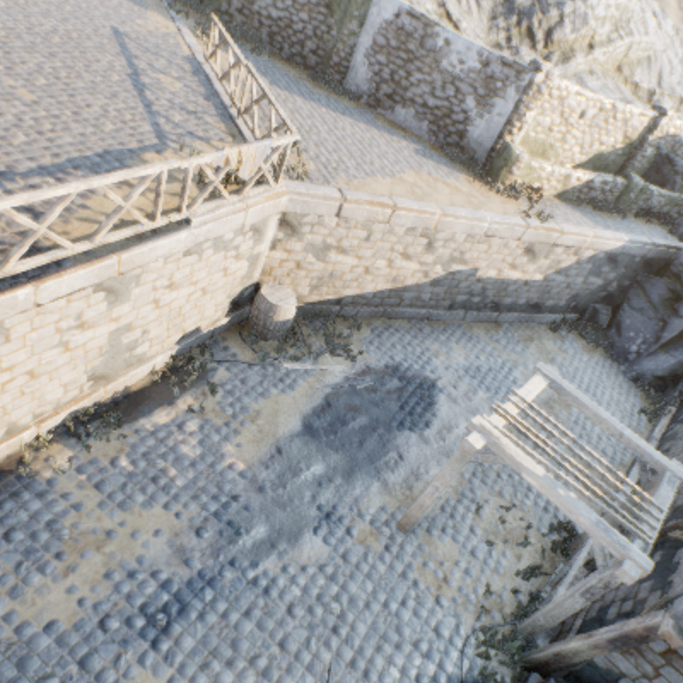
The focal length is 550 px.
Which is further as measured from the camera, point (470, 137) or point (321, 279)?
point (470, 137)

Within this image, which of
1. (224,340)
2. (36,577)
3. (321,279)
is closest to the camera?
(36,577)

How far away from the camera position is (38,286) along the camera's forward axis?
7.23m

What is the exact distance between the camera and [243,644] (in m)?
7.76

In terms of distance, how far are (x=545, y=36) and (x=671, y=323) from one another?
1225 centimetres

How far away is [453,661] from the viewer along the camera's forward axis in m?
8.79

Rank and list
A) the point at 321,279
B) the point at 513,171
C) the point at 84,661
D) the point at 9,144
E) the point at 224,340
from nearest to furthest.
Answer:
the point at 84,661
the point at 9,144
the point at 224,340
the point at 321,279
the point at 513,171

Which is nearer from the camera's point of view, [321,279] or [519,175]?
[321,279]

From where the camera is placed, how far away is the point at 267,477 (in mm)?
10261

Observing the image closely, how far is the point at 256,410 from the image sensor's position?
1148cm

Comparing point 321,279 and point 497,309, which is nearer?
point 321,279

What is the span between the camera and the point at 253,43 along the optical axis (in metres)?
20.1

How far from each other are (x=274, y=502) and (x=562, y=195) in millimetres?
15131

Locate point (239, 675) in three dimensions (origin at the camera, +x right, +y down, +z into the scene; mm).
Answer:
(-1482, 4853, 7417)

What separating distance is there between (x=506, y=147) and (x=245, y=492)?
42.9 feet

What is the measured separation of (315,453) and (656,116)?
56.3 ft

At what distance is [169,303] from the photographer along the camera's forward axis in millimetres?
10506

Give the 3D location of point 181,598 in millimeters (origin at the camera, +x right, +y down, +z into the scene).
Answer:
(-2465, 3968, 7935)

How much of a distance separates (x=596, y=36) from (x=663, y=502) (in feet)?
71.9

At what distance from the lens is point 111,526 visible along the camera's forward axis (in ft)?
27.5

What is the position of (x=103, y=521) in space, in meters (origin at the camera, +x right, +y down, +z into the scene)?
(-3.86, 2.93, 8.40)

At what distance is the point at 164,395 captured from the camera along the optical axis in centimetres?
1087

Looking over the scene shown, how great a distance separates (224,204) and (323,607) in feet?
24.3
